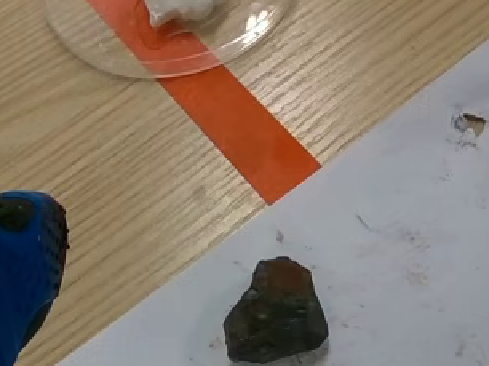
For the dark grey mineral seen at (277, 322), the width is 0.9 in.
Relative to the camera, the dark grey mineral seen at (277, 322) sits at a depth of 5.8 in.
